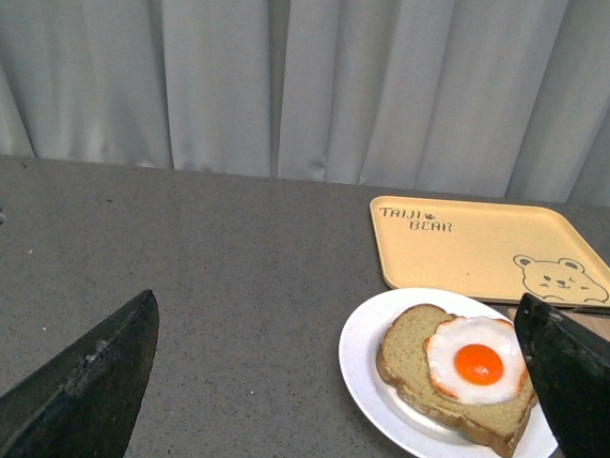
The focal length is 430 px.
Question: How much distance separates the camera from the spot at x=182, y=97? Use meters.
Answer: roughly 0.679 meters

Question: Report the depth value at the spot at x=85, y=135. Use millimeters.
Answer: roughly 739 millimeters

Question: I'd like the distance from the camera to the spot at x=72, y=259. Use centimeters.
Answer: roughly 53.5 centimeters

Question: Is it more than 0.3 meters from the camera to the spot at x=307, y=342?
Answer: yes

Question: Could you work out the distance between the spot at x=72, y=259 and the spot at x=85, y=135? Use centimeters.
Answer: roughly 30.2 centimeters

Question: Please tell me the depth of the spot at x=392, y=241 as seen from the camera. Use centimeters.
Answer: roughly 61.9 centimeters

